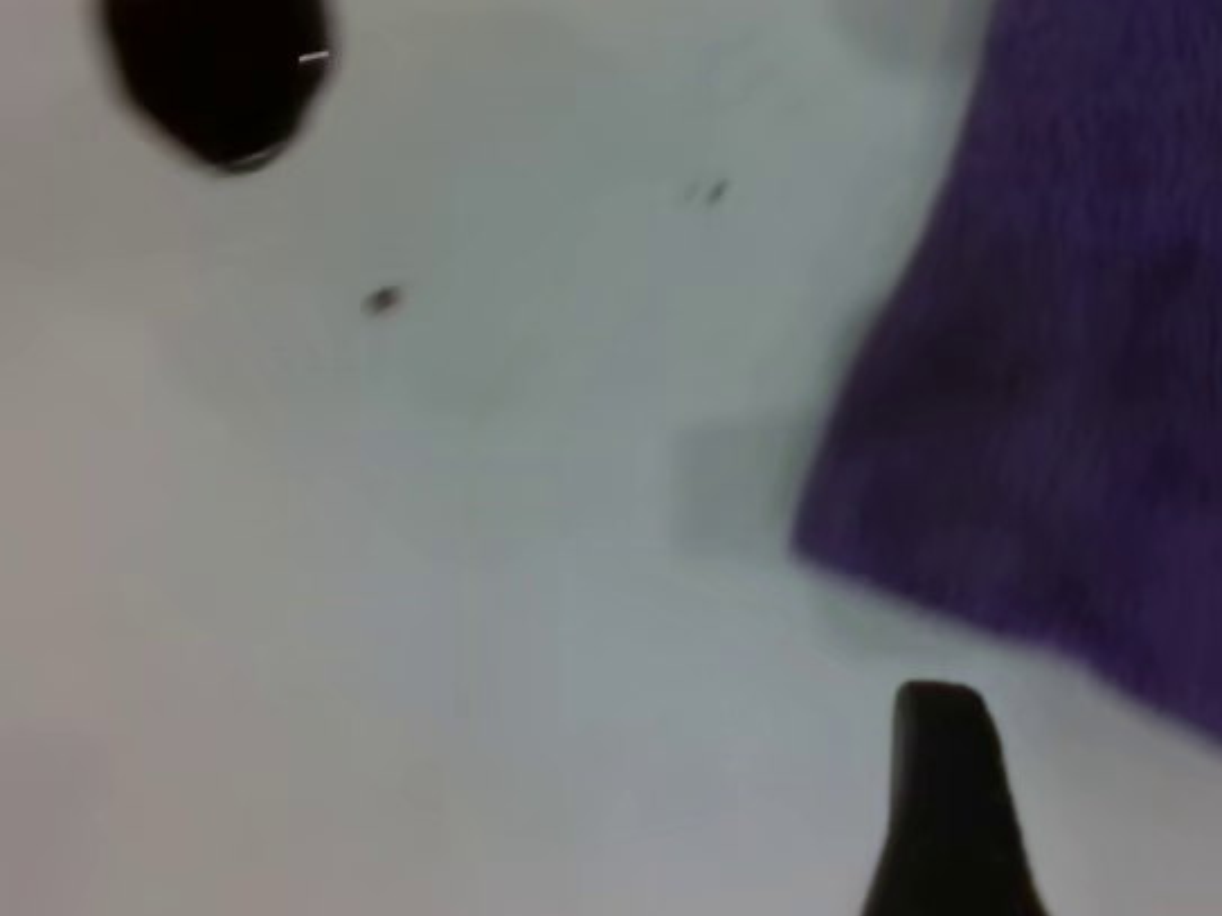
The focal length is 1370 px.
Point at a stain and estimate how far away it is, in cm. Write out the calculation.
Location: (217, 14)
Endpoints: (106, 37), (324, 6)
Apparent size = sqrt((324 - 106)^2 + (37 - 6)^2) = 220 px
Real size: about 3.6 cm
Depth = focal length * real size / apparent size = 1370 * 3.6 / 220 = 22.4 cm
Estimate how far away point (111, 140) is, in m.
0.22
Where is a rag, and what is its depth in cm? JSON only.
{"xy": [1169, 302], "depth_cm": 19.8}
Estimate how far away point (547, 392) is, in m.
0.22
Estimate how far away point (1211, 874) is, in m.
0.23
